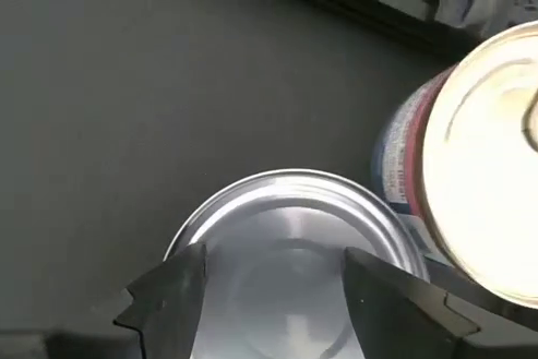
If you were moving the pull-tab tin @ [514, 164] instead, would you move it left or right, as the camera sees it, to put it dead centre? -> left
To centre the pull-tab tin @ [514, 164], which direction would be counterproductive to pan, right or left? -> left
